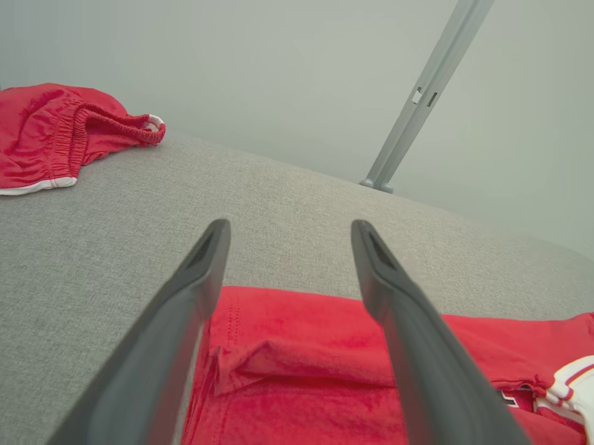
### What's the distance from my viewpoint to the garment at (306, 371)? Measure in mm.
193 mm

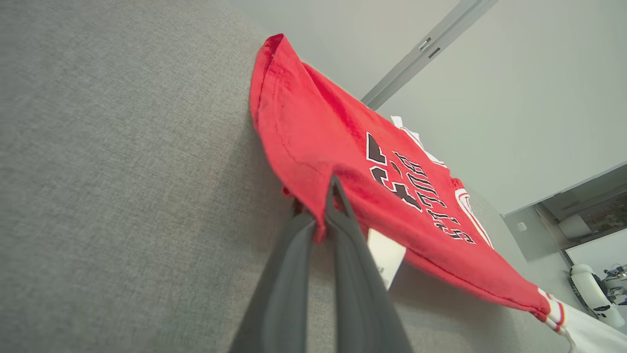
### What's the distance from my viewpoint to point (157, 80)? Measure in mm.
178 mm

